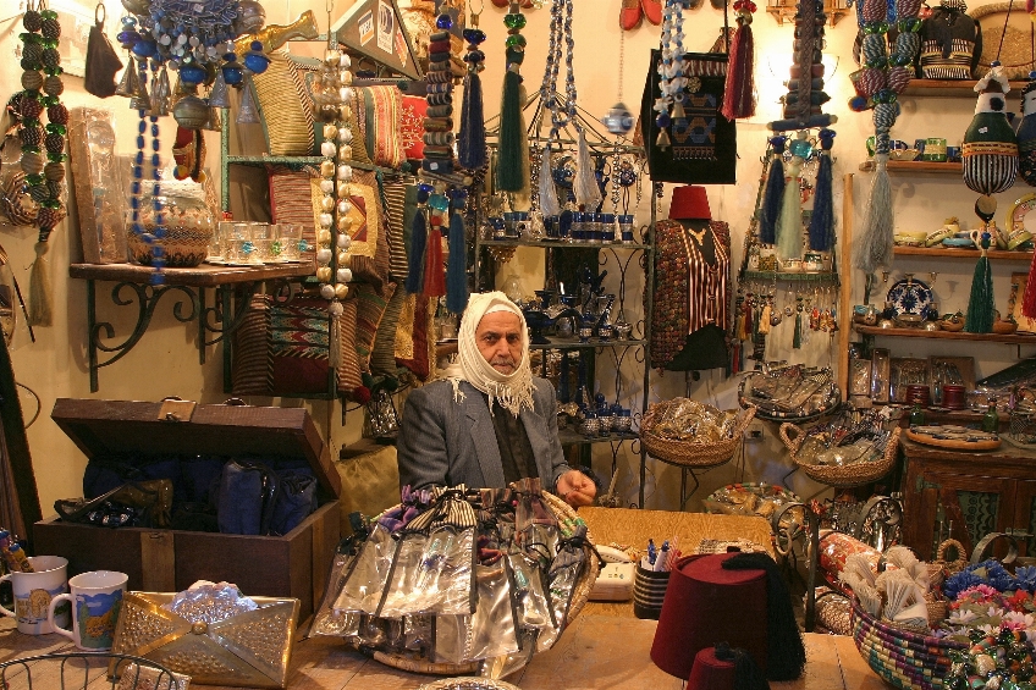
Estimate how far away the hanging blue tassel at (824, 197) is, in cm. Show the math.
Edges: (822, 128), (821, 251)
Real size ≈ 31.8 cm
Size in the image = √((822 − 821)² + (251 − 128)²) = 123 px
Focal length ≈ 990 px
Depth = focal length × real size ÷ size in the image = 990 × 31.8 ÷ 123 = 256.0 cm
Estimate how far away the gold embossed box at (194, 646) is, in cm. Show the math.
Edges: (114, 636), (291, 643)
Real size ≈ 29.1 cm
Size in the image = √((291 − 114)² + (643 − 636)²) = 177 px
Depth = focal length × real size ÷ size in the image = 990 × 29.1 ÷ 177 = 162.8 cm
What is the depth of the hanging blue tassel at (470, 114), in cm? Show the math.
Edges: (472, 70), (471, 171)
Real size ≈ 23.2 cm
Size in the image = √((472 − 471)² + (171 − 70)²) = 101 px
Depth = focal length × real size ÷ size in the image = 990 × 23.2 ÷ 101 = 227.4 cm
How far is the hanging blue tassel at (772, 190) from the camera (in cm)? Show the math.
Edges: (781, 135), (766, 244)
Real size ≈ 28.5 cm
Size in the image = √((781 − 766)² + (244 − 135)²) = 110 px
Depth = focal length × real size ÷ size in the image = 990 × 28.5 ÷ 110 = 256.5 cm
